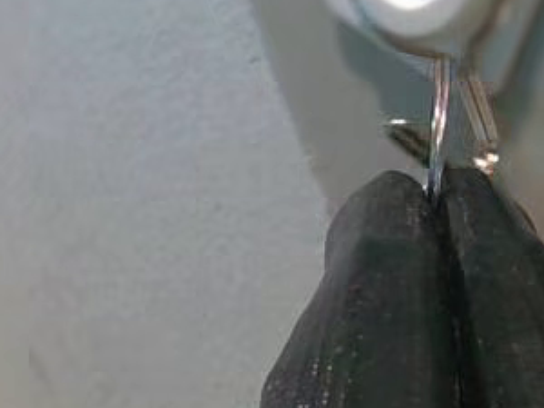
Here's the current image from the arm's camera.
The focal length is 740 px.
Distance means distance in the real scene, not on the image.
1. How far from point 387,345 is point 104,100?
164 millimetres
2. Distance of point 225,147 from the lens?
173 millimetres
3. Where along the depth axis is point 450,374, counting from the camera?
63 millimetres
4. Give the depth of point 106,167 relative to the camera.
223 millimetres
5. Depth difference? point 89,97 vs. point 370,111.
90 millimetres
6. Give me the depth of point 104,100.
212 millimetres
7. the depth at point 387,345?
63 millimetres
